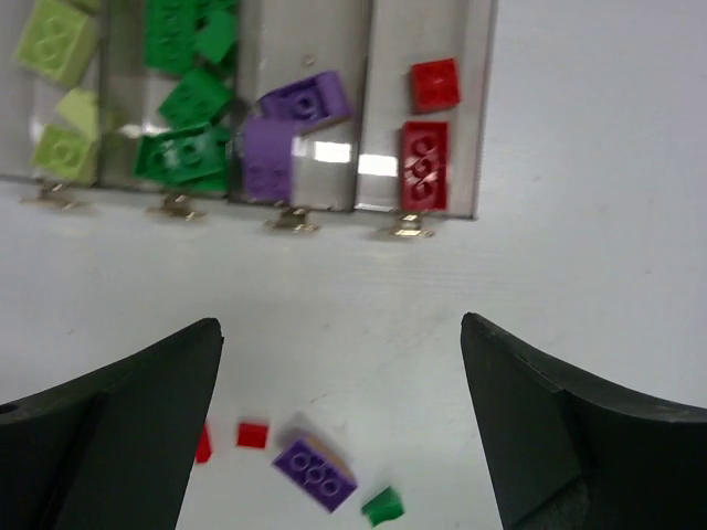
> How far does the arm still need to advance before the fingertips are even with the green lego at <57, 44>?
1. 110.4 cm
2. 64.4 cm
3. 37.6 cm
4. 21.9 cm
4.
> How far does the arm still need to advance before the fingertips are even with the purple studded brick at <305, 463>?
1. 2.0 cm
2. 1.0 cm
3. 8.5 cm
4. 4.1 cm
1.
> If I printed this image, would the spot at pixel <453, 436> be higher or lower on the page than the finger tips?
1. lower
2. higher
1.
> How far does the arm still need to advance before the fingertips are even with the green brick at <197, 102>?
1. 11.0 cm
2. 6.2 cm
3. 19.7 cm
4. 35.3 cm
3.
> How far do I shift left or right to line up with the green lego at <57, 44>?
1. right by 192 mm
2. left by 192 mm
2.
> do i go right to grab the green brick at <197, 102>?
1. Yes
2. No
2.
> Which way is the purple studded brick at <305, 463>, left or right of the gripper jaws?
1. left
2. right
1.
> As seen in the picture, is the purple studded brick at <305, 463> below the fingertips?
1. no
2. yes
2.
